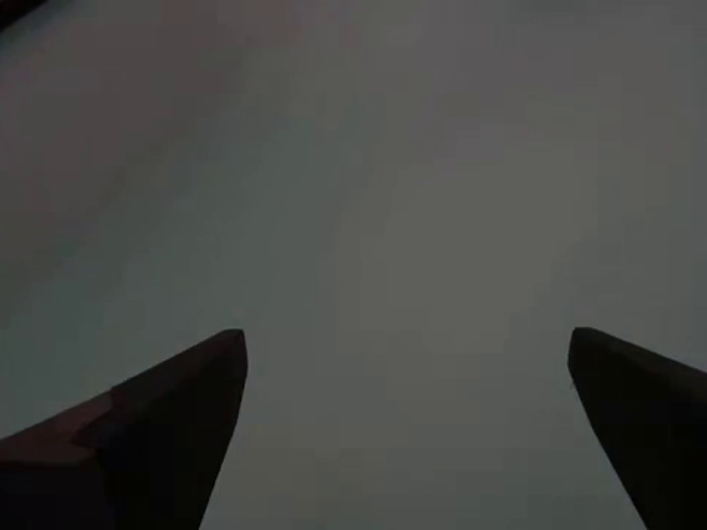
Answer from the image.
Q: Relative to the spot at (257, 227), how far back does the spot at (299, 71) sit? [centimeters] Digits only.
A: 6.8
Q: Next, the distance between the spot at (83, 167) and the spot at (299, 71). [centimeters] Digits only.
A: 14.6
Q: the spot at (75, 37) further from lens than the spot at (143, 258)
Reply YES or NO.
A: YES
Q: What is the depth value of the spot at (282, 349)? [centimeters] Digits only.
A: 21.2
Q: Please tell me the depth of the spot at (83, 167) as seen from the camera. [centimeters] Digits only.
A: 28.4
